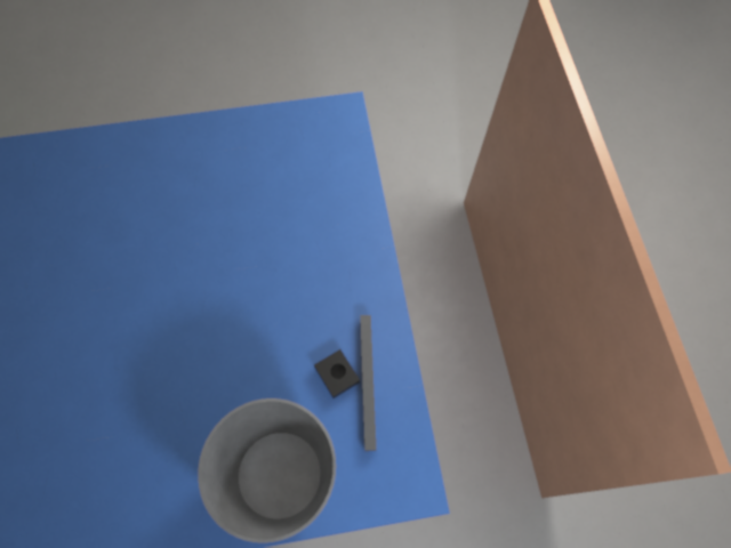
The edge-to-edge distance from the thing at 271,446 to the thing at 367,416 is 7 centimetres.
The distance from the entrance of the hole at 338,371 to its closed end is 2 centimetres.
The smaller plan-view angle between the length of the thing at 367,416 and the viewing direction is 3 degrees.
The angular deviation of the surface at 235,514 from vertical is 12 degrees.
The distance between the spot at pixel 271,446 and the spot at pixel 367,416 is 18 centimetres.
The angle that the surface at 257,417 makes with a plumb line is 11 degrees.
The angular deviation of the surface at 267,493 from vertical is 90 degrees.
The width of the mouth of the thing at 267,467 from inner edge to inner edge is 20 centimetres.
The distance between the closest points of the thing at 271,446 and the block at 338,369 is 8 centimetres.
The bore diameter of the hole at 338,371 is 3 centimetres.
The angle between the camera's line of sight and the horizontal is 67 degrees.
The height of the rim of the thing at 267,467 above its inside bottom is 15 centimetres.
